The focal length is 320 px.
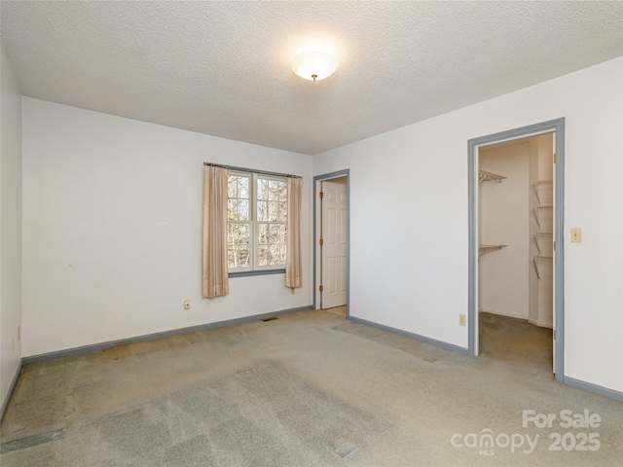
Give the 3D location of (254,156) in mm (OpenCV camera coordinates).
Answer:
(-844, -1148, 4742)

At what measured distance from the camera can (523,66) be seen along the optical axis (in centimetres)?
252

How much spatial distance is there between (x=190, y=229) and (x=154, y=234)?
442 millimetres

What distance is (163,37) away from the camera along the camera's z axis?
215 centimetres

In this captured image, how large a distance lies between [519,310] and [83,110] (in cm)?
623

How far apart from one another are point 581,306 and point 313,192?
148 inches

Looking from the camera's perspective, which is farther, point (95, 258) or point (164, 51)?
point (95, 258)

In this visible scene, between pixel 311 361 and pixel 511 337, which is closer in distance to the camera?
pixel 311 361

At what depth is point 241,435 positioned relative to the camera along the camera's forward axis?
200 centimetres

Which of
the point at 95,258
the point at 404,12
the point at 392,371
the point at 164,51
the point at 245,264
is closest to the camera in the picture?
the point at 404,12

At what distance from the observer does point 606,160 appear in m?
2.46

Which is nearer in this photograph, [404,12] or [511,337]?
[404,12]

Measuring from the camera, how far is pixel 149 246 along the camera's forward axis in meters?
3.84

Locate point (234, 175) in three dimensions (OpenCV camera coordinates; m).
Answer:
(-1.11, -0.83, 4.59)

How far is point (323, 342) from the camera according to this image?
3721mm

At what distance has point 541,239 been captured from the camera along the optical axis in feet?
14.8

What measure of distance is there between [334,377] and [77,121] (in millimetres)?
3684

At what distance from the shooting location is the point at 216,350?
347 cm

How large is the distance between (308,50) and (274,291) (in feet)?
11.6

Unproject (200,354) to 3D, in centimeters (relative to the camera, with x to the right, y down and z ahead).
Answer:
(-117, 128, 337)

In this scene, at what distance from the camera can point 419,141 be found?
3.81 metres

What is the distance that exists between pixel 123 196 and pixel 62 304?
128 centimetres

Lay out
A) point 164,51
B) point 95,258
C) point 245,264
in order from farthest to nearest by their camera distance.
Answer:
point 245,264 > point 95,258 > point 164,51
